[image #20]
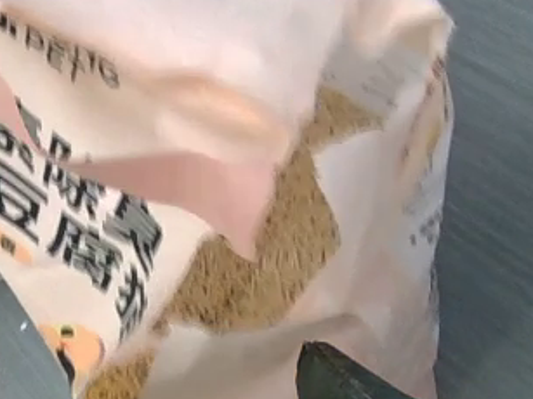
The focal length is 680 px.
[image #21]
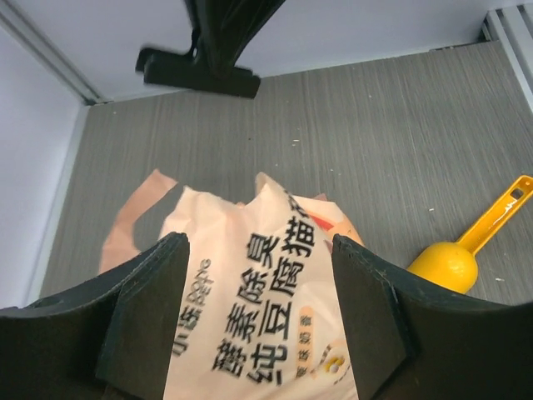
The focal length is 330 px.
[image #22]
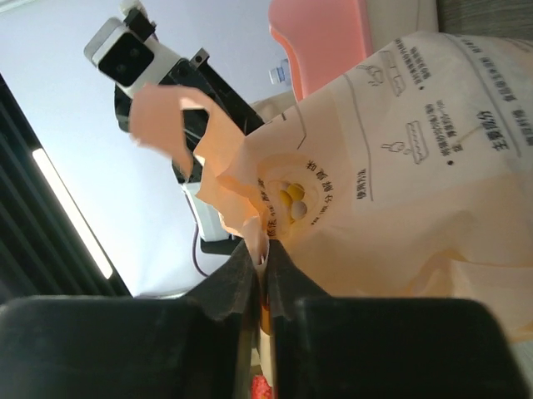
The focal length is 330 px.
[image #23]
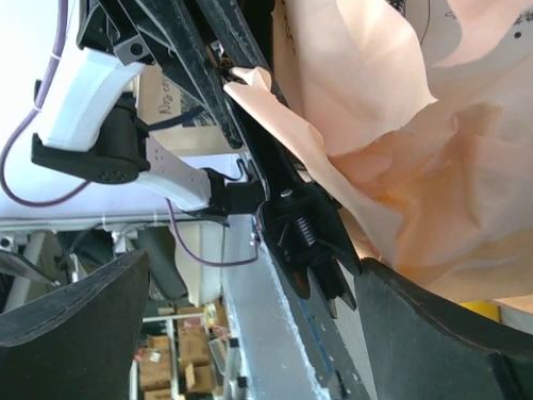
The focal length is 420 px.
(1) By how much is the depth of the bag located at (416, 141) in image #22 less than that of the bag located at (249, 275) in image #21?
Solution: 3.6 inches
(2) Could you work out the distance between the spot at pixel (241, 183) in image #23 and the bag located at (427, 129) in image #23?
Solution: 25.8 inches
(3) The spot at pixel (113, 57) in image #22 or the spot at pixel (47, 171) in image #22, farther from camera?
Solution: the spot at pixel (47, 171) in image #22
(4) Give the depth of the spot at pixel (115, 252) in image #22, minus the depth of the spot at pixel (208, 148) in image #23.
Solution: 15.0 inches
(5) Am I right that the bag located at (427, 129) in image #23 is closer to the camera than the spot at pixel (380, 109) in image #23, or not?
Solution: no
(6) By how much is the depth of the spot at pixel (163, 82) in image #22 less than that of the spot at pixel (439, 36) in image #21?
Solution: 9.8 inches
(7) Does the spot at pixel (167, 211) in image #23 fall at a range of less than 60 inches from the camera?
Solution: yes
